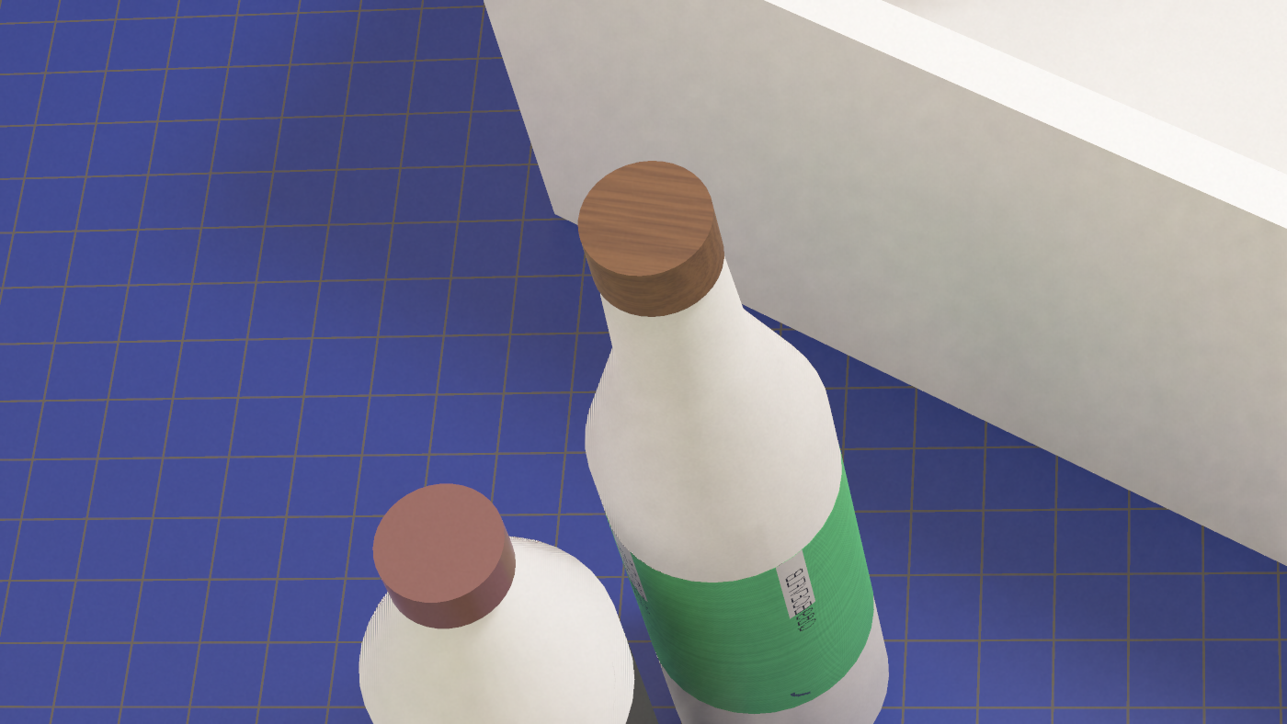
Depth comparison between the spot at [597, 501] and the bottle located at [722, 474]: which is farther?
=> The spot at [597, 501].
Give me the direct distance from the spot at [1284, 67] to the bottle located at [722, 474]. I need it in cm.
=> 29.8 cm.
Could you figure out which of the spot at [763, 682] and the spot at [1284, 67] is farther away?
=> The spot at [1284, 67].
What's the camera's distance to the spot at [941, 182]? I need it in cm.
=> 87.7 cm.
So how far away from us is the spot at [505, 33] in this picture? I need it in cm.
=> 95.6 cm.
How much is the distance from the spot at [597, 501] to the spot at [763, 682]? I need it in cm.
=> 12.0 cm.
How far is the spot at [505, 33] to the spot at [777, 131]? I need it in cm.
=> 9.3 cm.
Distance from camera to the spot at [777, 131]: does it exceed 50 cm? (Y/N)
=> Y.
